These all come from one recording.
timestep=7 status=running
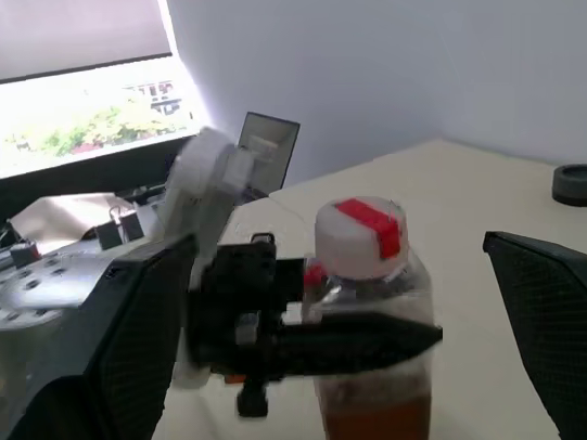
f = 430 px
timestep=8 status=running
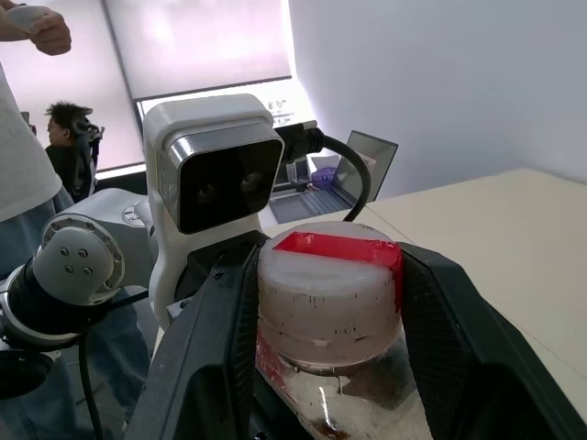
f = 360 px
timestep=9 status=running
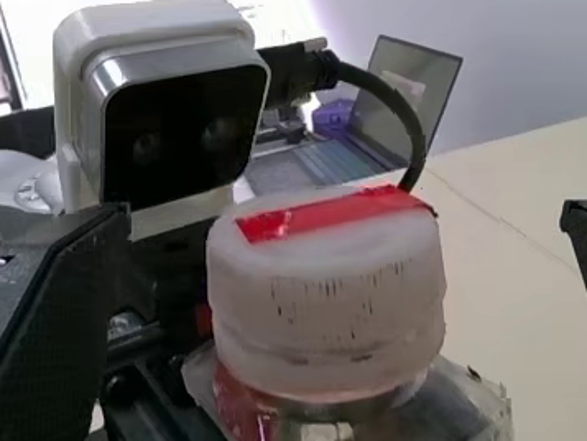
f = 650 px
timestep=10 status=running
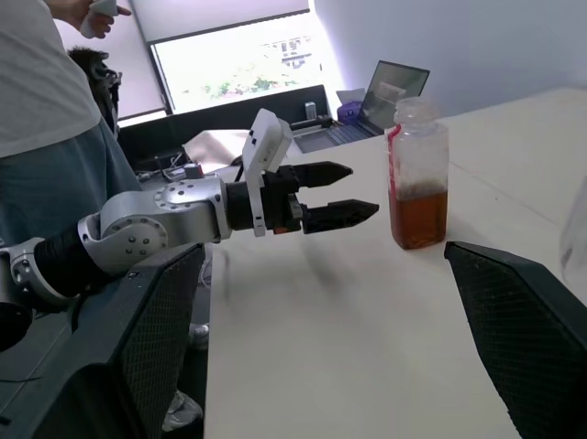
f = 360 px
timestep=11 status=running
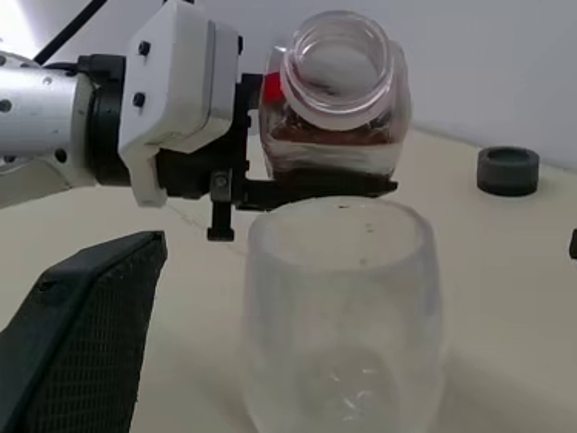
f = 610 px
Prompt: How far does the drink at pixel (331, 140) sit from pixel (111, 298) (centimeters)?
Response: 15.3 centimetres.

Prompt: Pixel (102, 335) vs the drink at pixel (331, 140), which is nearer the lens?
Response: Pixel (102, 335).

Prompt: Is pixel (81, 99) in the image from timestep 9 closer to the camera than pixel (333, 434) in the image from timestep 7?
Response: Yes.

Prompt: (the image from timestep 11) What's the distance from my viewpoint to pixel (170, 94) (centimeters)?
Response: 20.1 centimetres.

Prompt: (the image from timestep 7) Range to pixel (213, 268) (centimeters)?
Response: 18.8 centimetres.

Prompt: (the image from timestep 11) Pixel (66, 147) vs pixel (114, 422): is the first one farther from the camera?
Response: Yes.

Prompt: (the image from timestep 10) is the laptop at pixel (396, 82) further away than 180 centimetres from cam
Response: No.

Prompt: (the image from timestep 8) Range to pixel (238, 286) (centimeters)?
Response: 7.5 centimetres.

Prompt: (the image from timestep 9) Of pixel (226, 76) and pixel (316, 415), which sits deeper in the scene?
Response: Pixel (226, 76).

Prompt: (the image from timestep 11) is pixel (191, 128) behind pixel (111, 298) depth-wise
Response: Yes.

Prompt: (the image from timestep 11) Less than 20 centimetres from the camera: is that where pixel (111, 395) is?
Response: Yes.

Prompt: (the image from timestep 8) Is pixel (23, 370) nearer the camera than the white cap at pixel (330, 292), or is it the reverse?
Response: The white cap at pixel (330, 292).

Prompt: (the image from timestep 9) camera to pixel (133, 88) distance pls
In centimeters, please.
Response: 12.7 centimetres.

